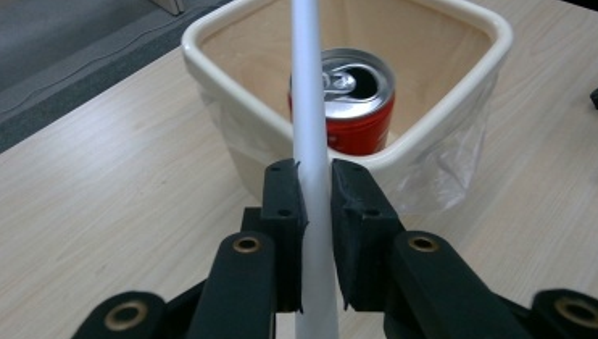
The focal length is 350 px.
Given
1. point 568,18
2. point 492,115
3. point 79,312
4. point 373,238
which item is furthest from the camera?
point 568,18

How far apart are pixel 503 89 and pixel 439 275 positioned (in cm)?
39.0

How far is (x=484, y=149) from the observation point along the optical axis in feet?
1.120

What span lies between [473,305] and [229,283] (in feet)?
0.130

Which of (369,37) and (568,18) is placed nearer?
(369,37)

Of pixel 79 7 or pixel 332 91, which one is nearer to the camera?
pixel 332 91

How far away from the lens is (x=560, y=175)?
1.059 ft

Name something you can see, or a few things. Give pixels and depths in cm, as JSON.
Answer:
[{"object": "white straw", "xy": [305, 94], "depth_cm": 12.2}]

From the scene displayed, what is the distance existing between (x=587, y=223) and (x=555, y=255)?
45 millimetres

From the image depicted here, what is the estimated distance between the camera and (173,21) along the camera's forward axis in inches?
62.50

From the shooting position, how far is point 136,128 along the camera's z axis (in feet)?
1.229

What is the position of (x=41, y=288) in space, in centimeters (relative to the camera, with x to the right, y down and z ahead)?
(-21.4, 9.8, 28.1)

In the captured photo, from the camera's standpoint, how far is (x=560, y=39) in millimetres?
421

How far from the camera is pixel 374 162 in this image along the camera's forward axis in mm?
157

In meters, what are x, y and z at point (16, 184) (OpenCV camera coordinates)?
(-0.286, 0.015, 0.341)

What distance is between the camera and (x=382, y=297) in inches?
3.22

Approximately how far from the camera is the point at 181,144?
35.9 cm

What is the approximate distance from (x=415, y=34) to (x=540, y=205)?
0.185m
